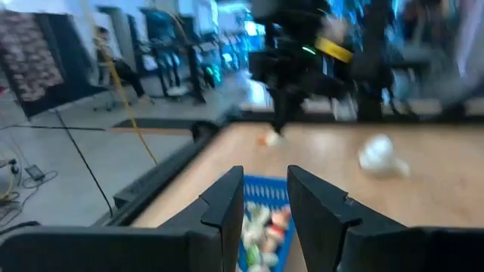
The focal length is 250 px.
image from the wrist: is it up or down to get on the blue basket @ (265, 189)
down
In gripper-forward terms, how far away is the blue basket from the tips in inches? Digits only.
7.5
